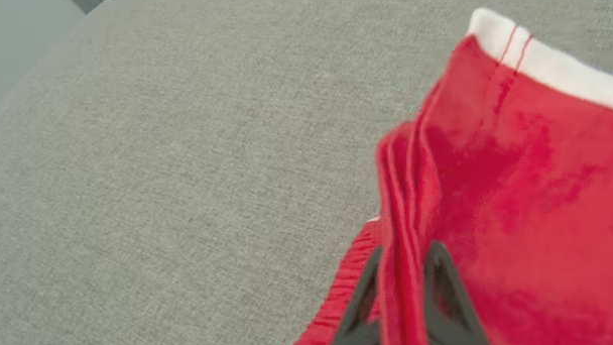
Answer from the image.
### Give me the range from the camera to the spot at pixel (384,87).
25.1cm or so.

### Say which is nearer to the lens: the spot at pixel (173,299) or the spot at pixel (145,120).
Going with the spot at pixel (173,299).

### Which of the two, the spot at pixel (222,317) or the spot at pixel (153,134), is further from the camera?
I think the spot at pixel (153,134).

